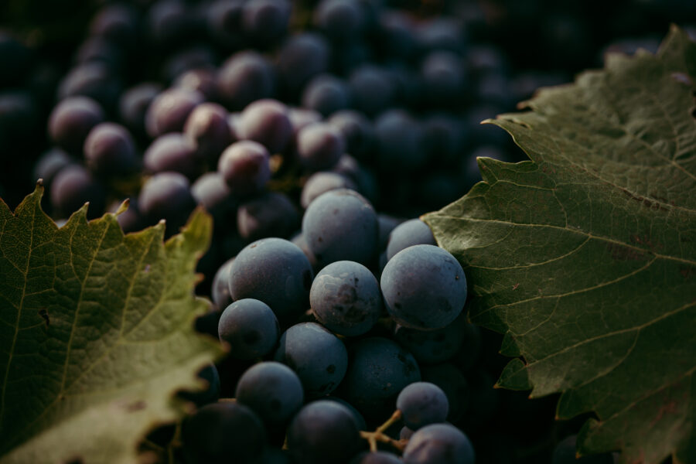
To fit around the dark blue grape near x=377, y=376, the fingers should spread 14 millimeters.
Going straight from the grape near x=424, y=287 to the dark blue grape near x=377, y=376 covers 18 millimeters.
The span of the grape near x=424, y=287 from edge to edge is 15 millimeters.
